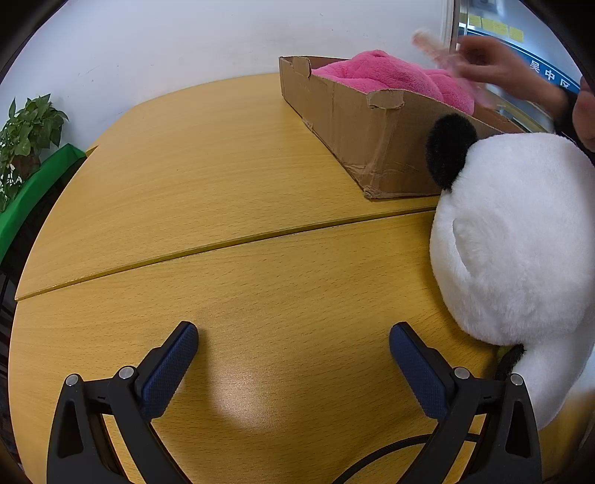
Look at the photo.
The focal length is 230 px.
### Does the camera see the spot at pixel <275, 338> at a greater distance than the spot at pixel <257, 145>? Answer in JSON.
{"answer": false}

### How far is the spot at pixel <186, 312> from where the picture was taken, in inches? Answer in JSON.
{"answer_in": 4.7}

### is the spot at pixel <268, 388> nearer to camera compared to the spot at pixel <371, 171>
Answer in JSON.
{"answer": true}

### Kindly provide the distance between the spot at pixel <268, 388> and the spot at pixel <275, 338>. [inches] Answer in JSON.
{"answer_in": 1.0}

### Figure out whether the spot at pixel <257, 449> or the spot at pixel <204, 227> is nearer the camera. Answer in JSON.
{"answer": "spot at pixel <257, 449>"}

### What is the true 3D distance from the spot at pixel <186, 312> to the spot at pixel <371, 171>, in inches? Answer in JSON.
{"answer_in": 6.3}

